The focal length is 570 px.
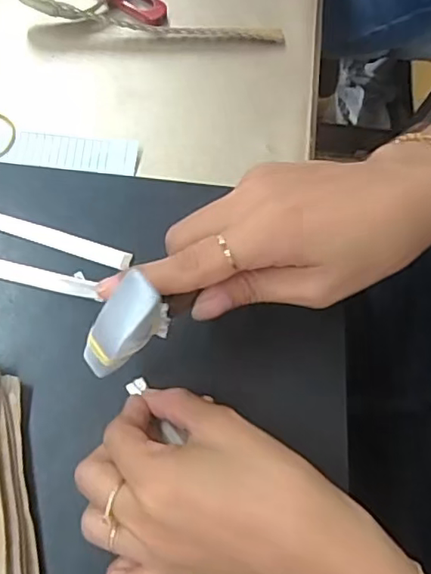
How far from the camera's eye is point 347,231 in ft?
0.851

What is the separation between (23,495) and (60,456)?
28mm

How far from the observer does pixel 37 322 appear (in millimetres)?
334

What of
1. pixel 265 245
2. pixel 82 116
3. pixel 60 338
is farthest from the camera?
pixel 82 116

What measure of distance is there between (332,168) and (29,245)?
0.188 meters

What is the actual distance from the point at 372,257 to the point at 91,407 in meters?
0.175

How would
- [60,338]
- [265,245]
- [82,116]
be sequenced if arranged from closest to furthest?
[265,245] < [60,338] < [82,116]

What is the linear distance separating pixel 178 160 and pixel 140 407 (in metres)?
0.182

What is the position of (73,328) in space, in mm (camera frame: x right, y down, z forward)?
(-85, 25, 335)

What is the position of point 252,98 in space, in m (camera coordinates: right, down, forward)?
(0.027, -0.144, 0.430)

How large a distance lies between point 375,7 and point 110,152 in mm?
405

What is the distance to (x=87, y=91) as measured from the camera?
16.18 inches

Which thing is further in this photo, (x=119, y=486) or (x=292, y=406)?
(x=292, y=406)

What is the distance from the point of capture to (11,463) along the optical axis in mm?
301

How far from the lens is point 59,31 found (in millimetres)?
425

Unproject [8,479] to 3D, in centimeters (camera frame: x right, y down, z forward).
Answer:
(-10.9, 10.1, 29.6)

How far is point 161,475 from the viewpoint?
25.3 centimetres

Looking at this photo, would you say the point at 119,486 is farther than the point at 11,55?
No

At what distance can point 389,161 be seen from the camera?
287 mm

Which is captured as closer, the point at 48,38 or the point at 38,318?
the point at 38,318

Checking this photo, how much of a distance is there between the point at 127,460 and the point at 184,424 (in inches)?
1.49

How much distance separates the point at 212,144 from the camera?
0.409m

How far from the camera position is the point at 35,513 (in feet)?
0.991
